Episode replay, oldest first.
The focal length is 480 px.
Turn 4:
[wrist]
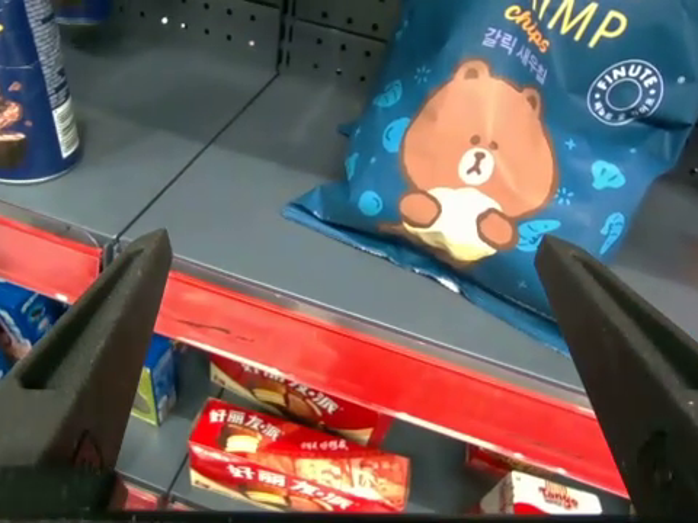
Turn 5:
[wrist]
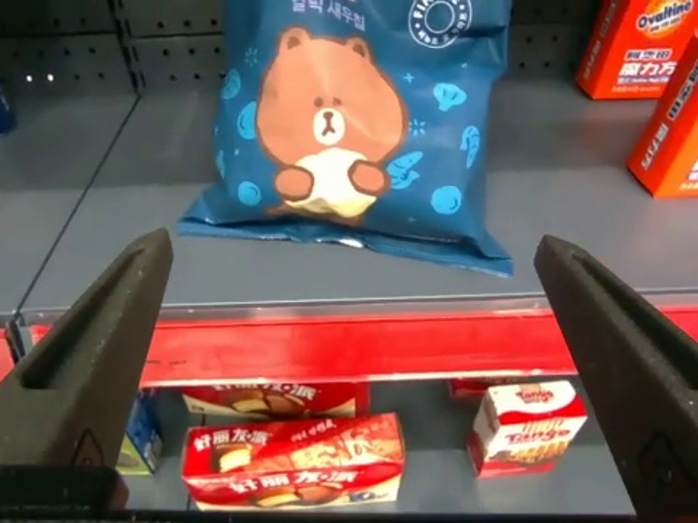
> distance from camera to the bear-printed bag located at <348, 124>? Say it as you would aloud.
Twenty-three centimetres
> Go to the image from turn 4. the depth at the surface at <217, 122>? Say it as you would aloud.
Thirty-six centimetres
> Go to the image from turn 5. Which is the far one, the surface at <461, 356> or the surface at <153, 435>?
The surface at <153, 435>
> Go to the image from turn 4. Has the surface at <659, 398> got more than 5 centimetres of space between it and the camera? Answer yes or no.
Yes
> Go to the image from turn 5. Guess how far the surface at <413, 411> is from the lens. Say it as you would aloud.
Fifty-nine centimetres
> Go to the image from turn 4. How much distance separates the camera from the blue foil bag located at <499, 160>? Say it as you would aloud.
Twenty-three centimetres
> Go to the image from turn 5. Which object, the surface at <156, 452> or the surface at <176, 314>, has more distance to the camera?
The surface at <156, 452>
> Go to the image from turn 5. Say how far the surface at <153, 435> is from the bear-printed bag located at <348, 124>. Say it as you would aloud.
Forty-eight centimetres
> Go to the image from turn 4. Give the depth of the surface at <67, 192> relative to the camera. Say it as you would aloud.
Twenty-seven centimetres
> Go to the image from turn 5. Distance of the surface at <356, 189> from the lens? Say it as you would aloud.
Twenty-four centimetres
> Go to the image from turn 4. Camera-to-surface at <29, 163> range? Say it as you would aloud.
Twenty-seven centimetres
